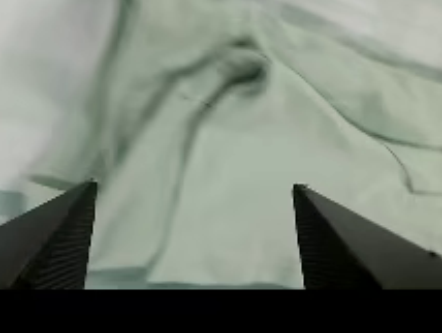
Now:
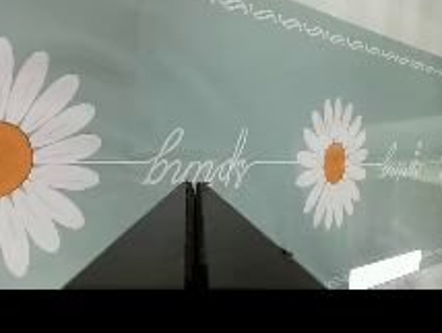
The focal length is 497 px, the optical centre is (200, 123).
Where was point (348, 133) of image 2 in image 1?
out of view
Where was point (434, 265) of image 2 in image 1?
out of view
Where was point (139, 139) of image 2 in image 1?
out of view
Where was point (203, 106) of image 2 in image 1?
out of view
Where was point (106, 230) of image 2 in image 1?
out of view
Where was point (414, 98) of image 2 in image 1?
out of view
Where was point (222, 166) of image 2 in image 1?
out of view
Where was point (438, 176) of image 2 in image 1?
out of view
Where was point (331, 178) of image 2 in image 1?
out of view
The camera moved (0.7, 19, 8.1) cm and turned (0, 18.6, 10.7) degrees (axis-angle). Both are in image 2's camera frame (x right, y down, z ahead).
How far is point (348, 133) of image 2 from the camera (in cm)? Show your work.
Match in image 1: out of view, so can't triangulate
Depth by eye ≈ 46.5 cm
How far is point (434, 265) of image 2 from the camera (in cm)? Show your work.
Match in image 1: out of view, so can't triangulate
Depth by eye ≈ 62.1 cm
